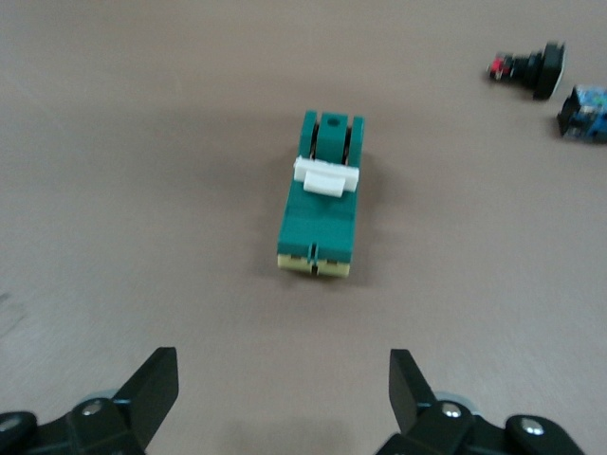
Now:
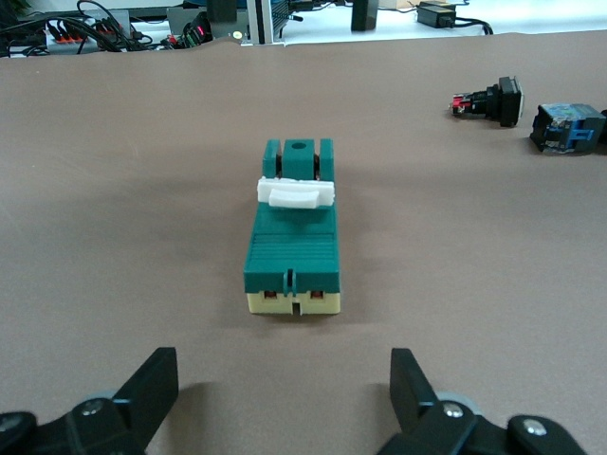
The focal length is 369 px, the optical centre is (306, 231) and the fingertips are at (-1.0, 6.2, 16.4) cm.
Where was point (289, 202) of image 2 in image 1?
[320, 188]
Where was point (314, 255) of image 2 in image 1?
[334, 233]
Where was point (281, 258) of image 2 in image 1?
[308, 232]
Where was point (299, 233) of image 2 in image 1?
[324, 210]
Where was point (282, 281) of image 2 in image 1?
[307, 250]
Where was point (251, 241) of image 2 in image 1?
[285, 212]
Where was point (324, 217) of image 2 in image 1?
[347, 197]
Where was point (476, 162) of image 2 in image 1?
[496, 141]
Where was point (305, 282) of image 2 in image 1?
[325, 254]
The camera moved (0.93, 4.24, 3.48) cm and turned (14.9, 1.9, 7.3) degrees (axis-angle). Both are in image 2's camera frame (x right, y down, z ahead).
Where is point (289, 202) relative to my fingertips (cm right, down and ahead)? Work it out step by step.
Match in image 1: (320, 188)
Lens distortion: small
With the camera's turn undone = (320, 188) rotated by (-14.9, -1.9, -7.3) degrees = (308, 284)
Disparity in y = 284 - 202 = 82 px
Pixels from centre = 284 - 231 = 53 px
Depth = (focal length * move down - pixels from centre * move ahead) / disparity = (369 * 4.24 - 53 * 3.48) / 82 = (1564.56 - 184.44) / 82 = 1380.12 / 82 = 16.8 cm
Right of the camera = (x - centre x) * depth / focal length = (289 - 306) * 16.8 / 369 = -0.8 cm
Down from the camera = (y - centre y) * depth / focal length = (202 - 231) * 16.8 / 369 = -1.3 cm
From the fingertips = (right, down, depth) - fingertips = (-0.8, -1.3, 16.8) - (-1.0, 6.2, 16.4) = (0.2, -7.5, 0.4) cm
Between the fingers? no
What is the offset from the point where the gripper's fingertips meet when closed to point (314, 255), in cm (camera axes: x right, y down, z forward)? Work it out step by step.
Match in image 1: (334, 233)
Lens distortion: small
With the camera's turn undone = (334, 233) rotated by (-14.9, -1.9, -7.3) degrees = (329, 328)
Disparity in y = 328 - 255 = 73 px
Pixels from centre = 328 - 231 = 97 px
Depth = (focal length * move down - pixels from centre * move ahead) / disparity = (369 * 4.24 - 97 * 3.48) / 73 = (1564.56 - 337.56) / 73 = 1227 / 73 = 16.8 cm
Right of the camera = (x - centre x) * depth / focal length = (314 - 306) * 16.8 / 369 = 0.4 cm
Down from the camera = (y - centre y) * depth / focal length = (255 - 231) * 16.8 / 369 = 1.1 cm
From the fingertips = (right, down, depth) - fingertips = (0.4, 1.1, 16.8) - (-1.0, 6.2, 16.4) = (1.4, -5.1, 0.4) cm
Between the fingers? no
